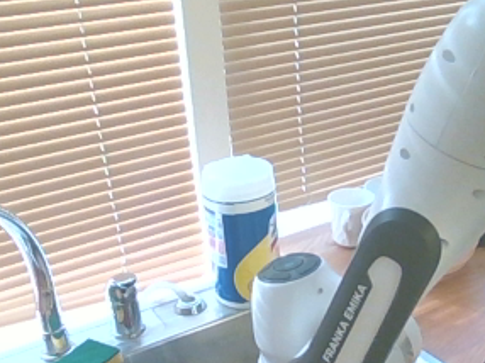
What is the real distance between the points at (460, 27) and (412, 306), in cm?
21.1
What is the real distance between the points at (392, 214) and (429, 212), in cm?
2.8
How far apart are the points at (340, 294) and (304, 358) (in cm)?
7.6
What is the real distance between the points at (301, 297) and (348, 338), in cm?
12.5
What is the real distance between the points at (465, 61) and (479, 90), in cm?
2.3
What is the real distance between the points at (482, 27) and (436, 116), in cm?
6.9
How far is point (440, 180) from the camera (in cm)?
50.4
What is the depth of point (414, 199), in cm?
51.1
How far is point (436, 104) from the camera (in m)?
0.494
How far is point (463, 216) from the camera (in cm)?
50.7
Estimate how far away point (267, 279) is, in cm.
67.9
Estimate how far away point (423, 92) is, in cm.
51.0
